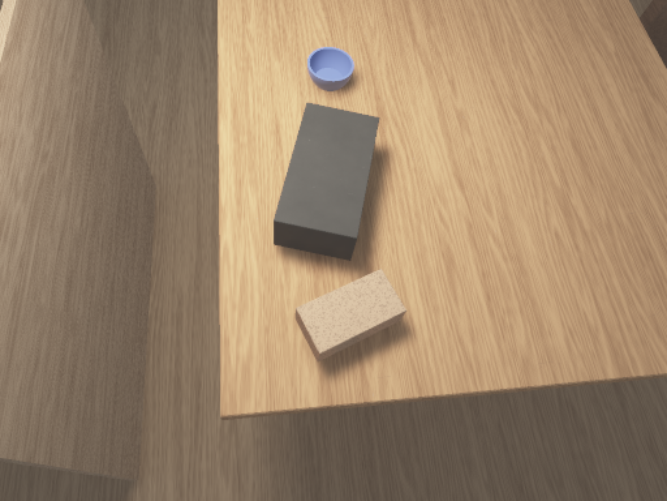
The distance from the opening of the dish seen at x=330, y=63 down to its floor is 3.7 cm.
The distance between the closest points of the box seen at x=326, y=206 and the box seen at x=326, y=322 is 4.8 cm.
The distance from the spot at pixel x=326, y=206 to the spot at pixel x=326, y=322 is 17.6 cm.
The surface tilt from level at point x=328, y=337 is 0 degrees.
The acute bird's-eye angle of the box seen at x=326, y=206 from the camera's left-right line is 79 degrees.
